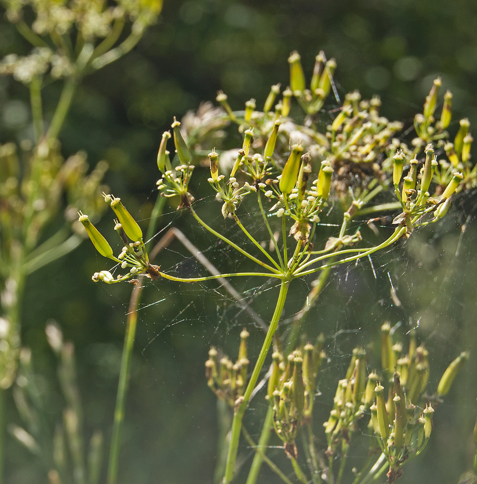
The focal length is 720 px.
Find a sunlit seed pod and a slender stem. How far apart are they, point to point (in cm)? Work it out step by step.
Sunlit seed pod: pixel (382, 413), depth ~ 10.1 cm
Slender stem: pixel (232, 243), depth ~ 9.8 cm
Gap across the image ~ 3.2 cm
Depth gap = 10.1 - 9.8 = 0.3 cm
Straight-line distance = sqrt(gap across the image**2 + depth gap**2) = sqrt(3.2**2 + 0.3**2) = 3.2 cm
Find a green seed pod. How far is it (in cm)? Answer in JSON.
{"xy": [298, 385], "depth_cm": 10.6}
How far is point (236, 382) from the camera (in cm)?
11.8
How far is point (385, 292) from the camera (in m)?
0.118
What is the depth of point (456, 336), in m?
0.126
